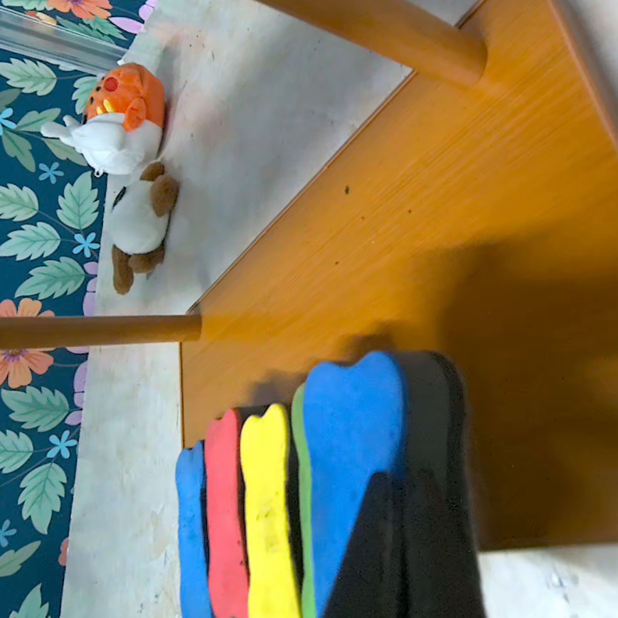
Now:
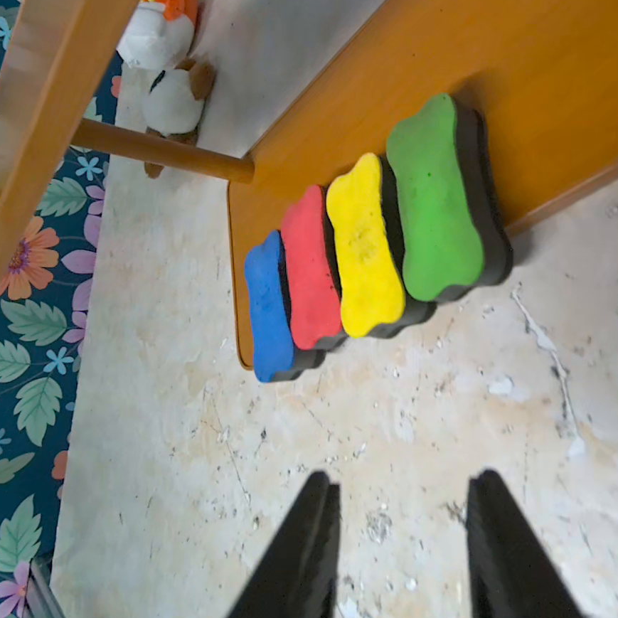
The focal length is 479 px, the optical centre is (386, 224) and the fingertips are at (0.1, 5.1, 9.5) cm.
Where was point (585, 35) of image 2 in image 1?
[512, 330]
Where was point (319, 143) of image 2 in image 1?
[255, 326]
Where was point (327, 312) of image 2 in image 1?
[238, 593]
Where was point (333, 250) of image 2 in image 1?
[244, 514]
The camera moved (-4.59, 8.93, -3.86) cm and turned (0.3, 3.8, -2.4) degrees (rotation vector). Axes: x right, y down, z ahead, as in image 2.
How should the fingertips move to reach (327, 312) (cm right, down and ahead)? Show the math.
In image 1: (238, 593)
Lens distortion: small
Without the rotation = (238, 593) rotated by (-0.3, -3.8, 2.4) degrees = (186, 599)
Disparity in y = 599 - 312 = 287 px
Pixels from centre = 599 - 224 = 375 px
Depth = (focal length · move down - pixels from centre · move ahead) / disparity = (479 · 8.93 - 375 · (-3.86)) / 287 = (4277.47 - (-1447.5)) / 287 = 5724.97 / 287 = 19.9 cm
Right of the camera ≈ -2.5 cm
Down from the camera ≈ 3.5 cm
From the fingertips = (right, down, depth) - fingertips = (-2.5, 3.5, 19.9) - (0.1, 5.1, 9.5) = (-2.6, -1.6, 10.4) cm
If I closed now, would that point be between the fingertips? no
